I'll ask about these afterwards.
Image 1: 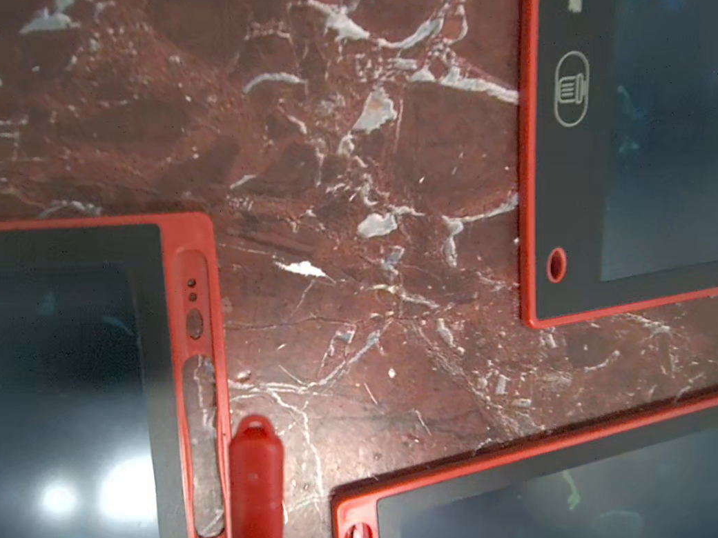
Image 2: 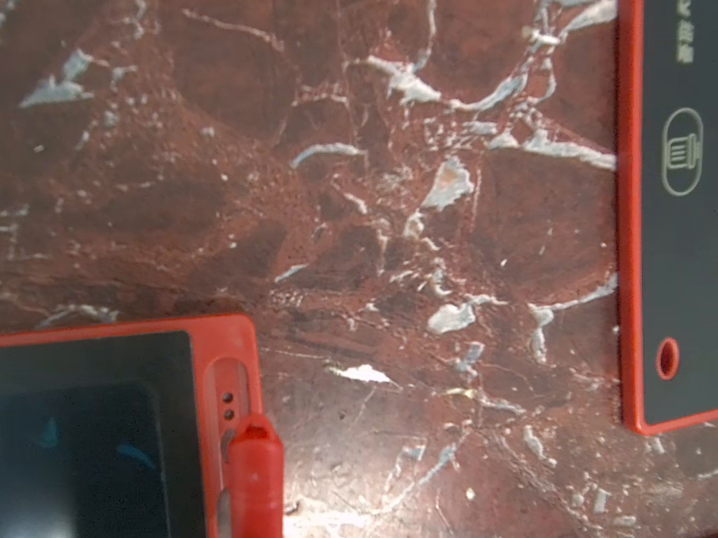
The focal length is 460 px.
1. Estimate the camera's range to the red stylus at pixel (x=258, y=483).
0.073 meters
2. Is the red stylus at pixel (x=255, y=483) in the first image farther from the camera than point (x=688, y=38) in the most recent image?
No
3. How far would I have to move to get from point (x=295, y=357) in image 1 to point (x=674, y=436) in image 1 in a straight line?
0.163 meters
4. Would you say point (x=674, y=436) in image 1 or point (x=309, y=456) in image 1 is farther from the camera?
Point (x=674, y=436) in image 1
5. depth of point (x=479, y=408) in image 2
0.134 meters
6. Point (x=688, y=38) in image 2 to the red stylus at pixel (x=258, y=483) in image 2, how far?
0.149 meters
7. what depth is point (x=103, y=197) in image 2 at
0.094 meters
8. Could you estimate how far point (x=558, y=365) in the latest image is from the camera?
0.142 meters
